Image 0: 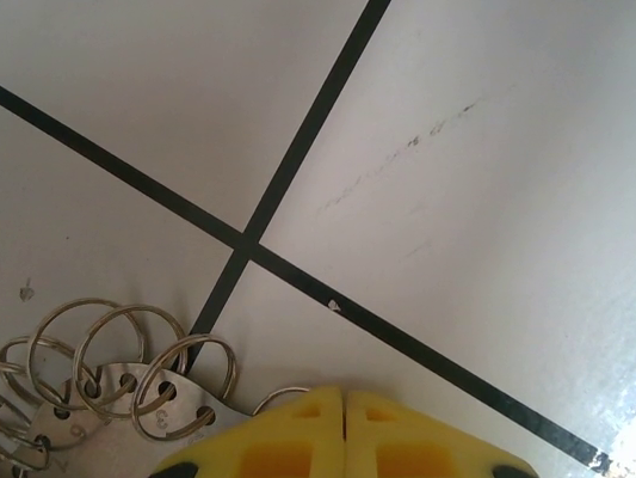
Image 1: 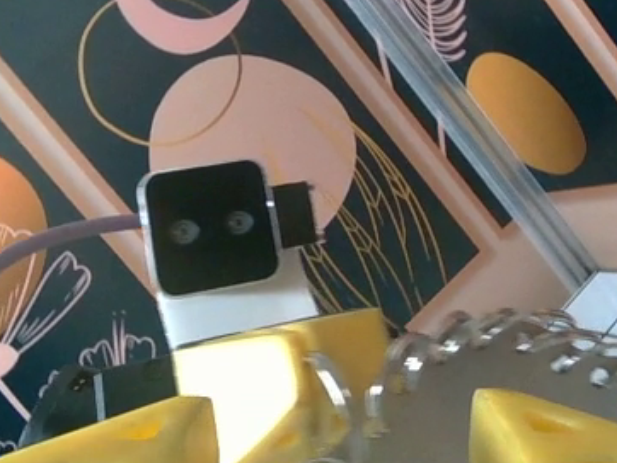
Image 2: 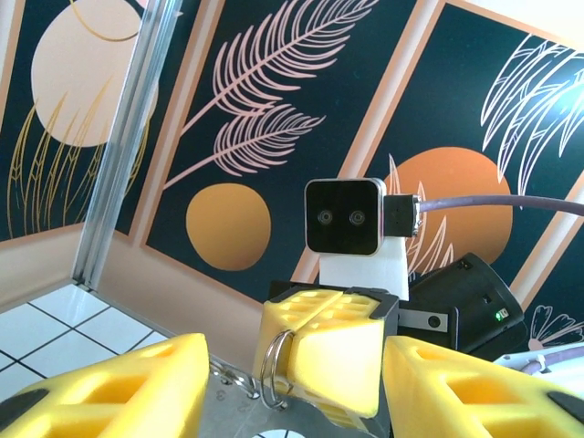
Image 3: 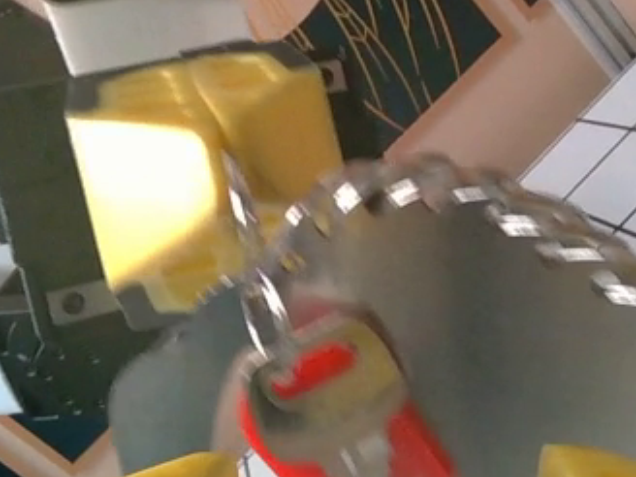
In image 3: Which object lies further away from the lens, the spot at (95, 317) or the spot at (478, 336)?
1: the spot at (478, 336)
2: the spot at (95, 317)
2
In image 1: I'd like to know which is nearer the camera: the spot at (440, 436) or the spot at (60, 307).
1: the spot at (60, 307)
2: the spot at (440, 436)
2
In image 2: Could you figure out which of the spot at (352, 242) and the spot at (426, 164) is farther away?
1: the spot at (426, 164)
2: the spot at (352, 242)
1
